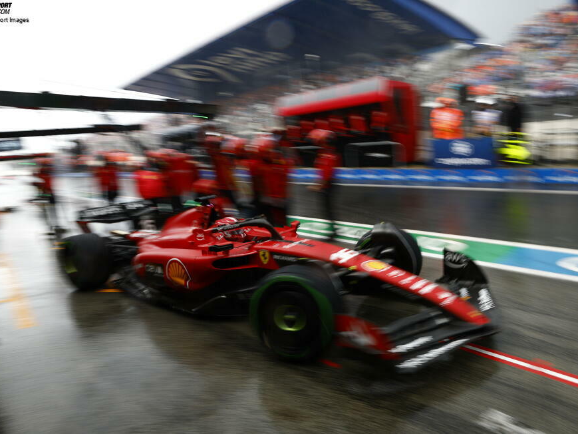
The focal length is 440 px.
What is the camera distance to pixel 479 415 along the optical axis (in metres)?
2.53

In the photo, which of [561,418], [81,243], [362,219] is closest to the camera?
[561,418]

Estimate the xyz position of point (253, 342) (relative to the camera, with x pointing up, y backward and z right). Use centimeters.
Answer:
(-103, -361, -29)

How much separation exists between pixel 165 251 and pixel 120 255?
128 centimetres

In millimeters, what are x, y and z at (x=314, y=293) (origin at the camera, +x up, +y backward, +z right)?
(-512, -2963, 170)

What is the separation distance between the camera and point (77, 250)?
16.9 ft

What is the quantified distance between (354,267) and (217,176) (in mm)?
5234

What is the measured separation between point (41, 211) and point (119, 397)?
13415mm

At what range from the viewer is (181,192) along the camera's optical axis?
864cm

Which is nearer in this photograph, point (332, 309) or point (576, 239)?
point (332, 309)

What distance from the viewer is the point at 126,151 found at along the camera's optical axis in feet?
57.1

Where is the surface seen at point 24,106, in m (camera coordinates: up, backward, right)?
(1.71, -6.90, -4.09)

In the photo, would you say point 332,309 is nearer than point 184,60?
Yes

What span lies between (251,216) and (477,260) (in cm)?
354

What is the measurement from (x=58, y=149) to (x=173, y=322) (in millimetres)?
9245

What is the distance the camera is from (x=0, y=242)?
9.39 m

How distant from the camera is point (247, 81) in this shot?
29.7m

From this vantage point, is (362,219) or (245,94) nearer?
(362,219)

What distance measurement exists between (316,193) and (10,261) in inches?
281

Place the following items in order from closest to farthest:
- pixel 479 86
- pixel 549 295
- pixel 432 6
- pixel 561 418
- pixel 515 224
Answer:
pixel 561 418 → pixel 549 295 → pixel 515 224 → pixel 479 86 → pixel 432 6

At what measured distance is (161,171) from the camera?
8544mm

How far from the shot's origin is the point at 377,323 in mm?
3728

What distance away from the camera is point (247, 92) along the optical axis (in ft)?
97.3
